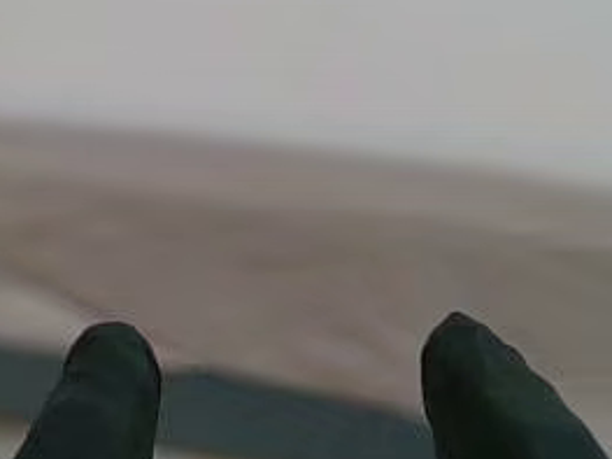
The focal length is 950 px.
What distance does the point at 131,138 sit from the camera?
44.3 cm

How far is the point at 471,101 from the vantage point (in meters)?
0.44

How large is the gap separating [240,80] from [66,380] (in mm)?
364

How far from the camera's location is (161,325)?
0.52m

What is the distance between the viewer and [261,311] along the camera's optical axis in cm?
49.5

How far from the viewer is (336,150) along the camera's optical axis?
16.81 inches

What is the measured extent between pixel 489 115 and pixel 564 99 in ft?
0.12

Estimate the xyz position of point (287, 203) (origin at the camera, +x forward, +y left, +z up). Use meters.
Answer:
(0.441, 0.009, 0.012)

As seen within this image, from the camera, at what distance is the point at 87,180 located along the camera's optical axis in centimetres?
45.8

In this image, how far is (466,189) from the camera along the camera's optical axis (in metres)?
0.42

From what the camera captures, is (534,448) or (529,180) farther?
(529,180)

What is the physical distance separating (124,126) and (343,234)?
0.11 m

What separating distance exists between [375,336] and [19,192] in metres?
0.20

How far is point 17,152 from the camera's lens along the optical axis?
458 millimetres

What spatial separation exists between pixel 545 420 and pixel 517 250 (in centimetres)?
35.8

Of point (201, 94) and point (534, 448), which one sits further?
point (201, 94)

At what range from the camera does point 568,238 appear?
1.401ft

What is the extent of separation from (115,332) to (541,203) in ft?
1.10

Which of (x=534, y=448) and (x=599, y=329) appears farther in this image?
(x=599, y=329)

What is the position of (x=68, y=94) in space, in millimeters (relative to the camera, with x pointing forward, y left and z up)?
(452, 115, 65)

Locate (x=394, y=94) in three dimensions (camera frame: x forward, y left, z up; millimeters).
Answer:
(438, -40, 62)
